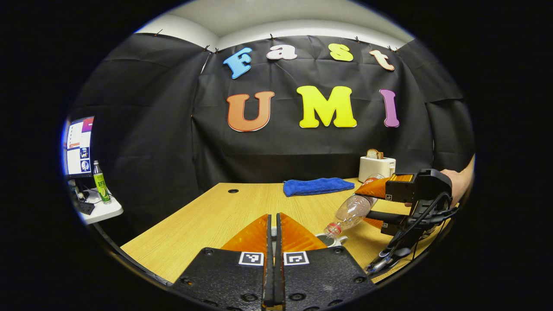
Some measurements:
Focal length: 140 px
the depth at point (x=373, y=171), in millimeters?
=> 523 millimeters.
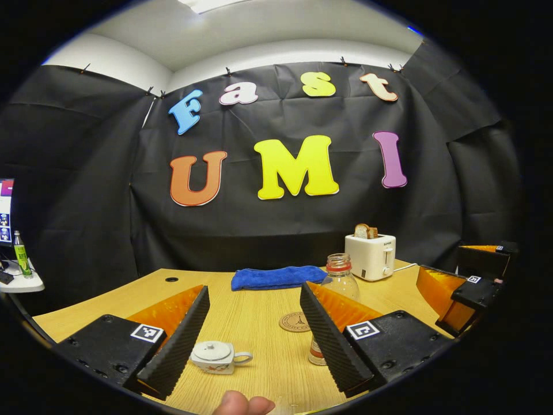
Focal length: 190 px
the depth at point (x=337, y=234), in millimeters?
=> 702 millimeters.
